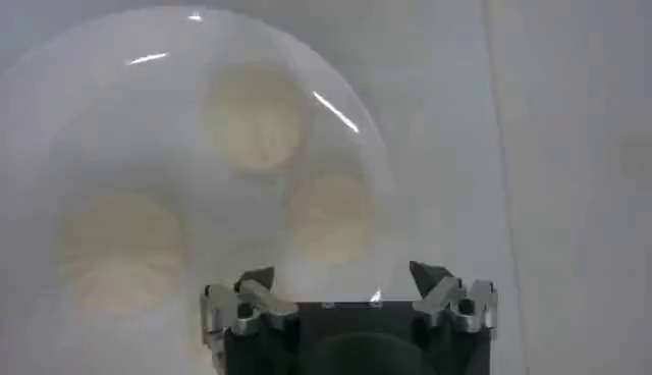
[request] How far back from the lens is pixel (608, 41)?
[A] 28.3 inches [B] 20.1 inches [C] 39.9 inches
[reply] [B]
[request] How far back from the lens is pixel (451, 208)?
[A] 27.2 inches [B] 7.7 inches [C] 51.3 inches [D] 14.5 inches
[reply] [D]
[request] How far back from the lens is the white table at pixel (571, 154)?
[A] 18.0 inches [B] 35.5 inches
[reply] [A]
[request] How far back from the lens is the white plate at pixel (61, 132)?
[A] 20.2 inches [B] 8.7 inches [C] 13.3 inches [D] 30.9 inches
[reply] [B]
